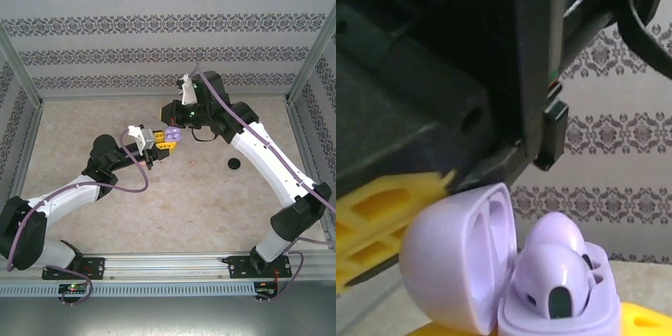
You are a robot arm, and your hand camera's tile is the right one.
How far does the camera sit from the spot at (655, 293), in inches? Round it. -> 22 inches.
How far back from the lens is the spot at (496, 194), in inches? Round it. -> 3 inches.
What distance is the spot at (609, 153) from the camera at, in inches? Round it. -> 27 inches.
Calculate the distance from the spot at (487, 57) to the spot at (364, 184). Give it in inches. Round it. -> 1 inch.
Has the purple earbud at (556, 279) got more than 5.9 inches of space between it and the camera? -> No.
